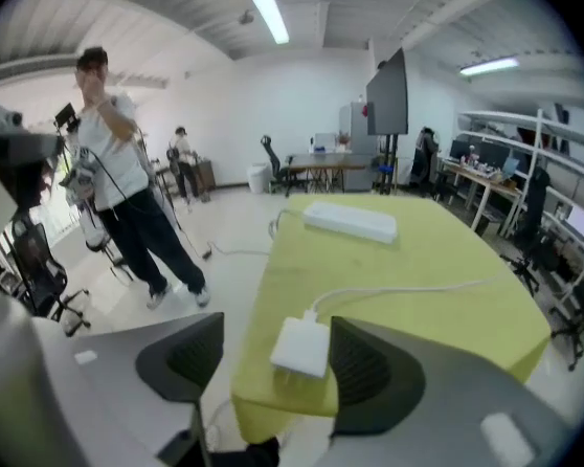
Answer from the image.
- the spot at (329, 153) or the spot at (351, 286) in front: spot at (351, 286)
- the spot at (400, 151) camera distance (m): 2.60
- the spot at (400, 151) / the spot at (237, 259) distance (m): 3.43
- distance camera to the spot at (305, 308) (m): 0.21
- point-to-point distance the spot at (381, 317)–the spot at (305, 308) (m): 0.11
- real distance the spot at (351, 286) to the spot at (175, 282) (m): 1.58
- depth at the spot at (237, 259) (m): 1.49
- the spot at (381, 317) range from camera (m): 0.18
